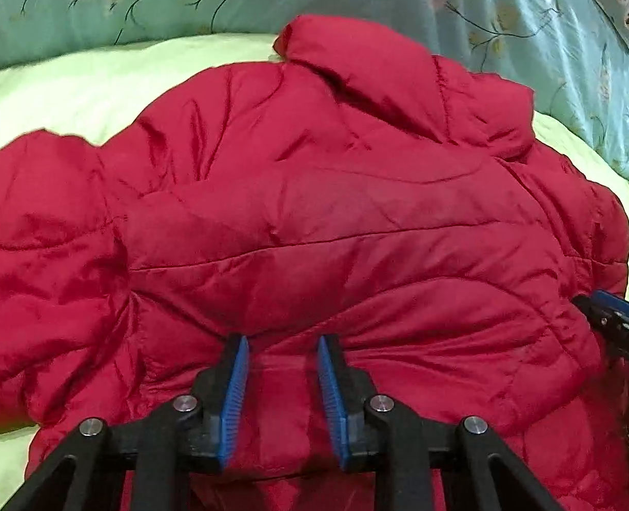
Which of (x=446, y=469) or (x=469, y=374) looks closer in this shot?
(x=446, y=469)

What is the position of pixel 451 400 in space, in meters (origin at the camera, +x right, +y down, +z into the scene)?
(0.055, 0.056, 0.107)

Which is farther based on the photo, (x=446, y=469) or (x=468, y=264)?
(x=468, y=264)

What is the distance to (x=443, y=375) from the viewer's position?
115 mm

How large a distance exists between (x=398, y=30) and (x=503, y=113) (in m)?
0.148

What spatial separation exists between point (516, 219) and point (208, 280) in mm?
156

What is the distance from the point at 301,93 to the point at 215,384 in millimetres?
170

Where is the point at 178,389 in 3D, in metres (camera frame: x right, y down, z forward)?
(-0.050, 0.050, 0.102)

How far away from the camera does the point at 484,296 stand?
124 millimetres

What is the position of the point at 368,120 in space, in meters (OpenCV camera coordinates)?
(0.037, -0.089, 0.195)

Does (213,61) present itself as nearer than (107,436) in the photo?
No

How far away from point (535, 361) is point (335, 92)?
202mm

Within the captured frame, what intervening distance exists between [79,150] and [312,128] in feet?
0.424

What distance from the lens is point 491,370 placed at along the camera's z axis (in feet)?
0.380

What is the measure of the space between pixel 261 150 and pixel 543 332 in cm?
16.8

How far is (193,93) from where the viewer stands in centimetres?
16.6

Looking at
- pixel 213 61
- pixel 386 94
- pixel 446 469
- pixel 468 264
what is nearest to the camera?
pixel 446 469

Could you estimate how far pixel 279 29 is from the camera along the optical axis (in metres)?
0.261

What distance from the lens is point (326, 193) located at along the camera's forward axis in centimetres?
12.4

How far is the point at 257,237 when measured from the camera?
0.371 ft

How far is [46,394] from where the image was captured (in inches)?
3.09

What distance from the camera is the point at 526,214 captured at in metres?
0.151

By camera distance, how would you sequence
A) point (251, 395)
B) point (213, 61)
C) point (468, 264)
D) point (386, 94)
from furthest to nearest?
point (213, 61) > point (386, 94) > point (468, 264) > point (251, 395)
